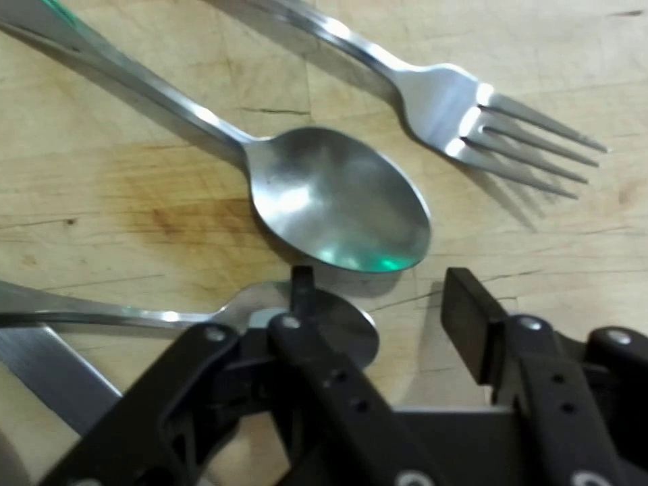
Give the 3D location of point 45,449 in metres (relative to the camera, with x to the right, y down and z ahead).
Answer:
(-0.101, 0.075, 0.173)

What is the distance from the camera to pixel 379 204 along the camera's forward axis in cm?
17.2

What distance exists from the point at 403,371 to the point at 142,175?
11.6 centimetres

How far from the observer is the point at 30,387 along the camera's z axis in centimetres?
16.8

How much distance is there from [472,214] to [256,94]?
0.09 meters

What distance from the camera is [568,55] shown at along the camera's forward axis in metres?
0.18

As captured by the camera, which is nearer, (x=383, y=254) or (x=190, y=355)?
(x=190, y=355)

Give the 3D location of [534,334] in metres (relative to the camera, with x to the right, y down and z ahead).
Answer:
(0.051, 0.022, 0.124)

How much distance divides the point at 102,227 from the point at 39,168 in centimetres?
2.9

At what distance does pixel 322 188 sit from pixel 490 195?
59mm

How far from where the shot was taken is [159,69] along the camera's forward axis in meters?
0.17

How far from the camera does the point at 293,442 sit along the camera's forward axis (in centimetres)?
10.7

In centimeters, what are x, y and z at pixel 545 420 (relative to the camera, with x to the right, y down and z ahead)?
(3.7, 3.0, 8.6)

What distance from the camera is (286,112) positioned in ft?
0.56

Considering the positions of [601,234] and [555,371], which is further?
[601,234]

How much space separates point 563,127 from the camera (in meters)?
0.17

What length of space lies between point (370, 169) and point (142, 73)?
84 mm

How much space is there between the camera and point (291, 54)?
0.555 ft

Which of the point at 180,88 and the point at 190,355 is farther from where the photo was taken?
the point at 180,88

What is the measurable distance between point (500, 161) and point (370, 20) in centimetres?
6.6

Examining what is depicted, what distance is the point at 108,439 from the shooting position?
83 millimetres
